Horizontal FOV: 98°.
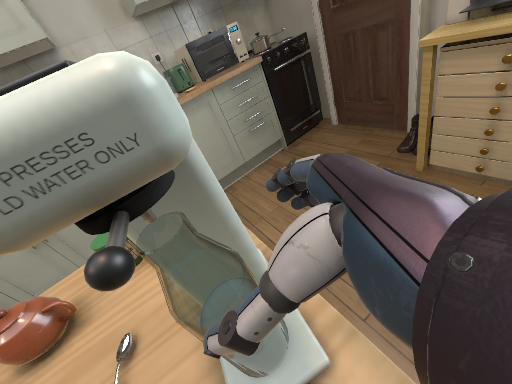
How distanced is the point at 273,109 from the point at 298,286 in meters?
2.225

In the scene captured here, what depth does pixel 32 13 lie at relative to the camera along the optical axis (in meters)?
1.532

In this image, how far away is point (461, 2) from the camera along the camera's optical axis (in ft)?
3.277

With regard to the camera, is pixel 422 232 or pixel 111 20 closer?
pixel 422 232

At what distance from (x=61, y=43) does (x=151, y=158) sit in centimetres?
235.4

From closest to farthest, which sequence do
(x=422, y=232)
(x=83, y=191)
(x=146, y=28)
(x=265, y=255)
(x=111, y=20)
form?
(x=422, y=232) → (x=83, y=191) → (x=265, y=255) → (x=111, y=20) → (x=146, y=28)

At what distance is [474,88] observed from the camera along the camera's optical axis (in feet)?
3.409

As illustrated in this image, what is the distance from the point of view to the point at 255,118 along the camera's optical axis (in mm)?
2062

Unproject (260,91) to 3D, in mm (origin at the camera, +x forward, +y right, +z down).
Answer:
(2007, 41, -910)

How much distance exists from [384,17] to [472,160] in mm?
1103

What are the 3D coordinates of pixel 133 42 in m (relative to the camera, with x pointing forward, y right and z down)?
(1.867, -1.032, -1.259)

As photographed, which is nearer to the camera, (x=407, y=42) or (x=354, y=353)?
(x=354, y=353)

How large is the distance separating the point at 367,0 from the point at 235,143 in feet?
4.575

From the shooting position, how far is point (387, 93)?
179.8 cm

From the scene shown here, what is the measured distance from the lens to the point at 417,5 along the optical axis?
4.370ft

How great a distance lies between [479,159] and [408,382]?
145.8cm

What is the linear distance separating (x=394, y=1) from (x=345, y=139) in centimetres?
99.9

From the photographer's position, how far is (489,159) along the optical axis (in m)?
1.157

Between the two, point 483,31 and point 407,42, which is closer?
point 483,31

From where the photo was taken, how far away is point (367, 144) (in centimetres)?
191.9

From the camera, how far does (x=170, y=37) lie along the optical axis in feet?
6.532

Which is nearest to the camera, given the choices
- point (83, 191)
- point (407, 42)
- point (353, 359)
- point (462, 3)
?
point (83, 191)

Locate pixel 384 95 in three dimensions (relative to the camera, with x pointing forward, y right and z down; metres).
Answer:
(1.827, 1.059, -0.795)
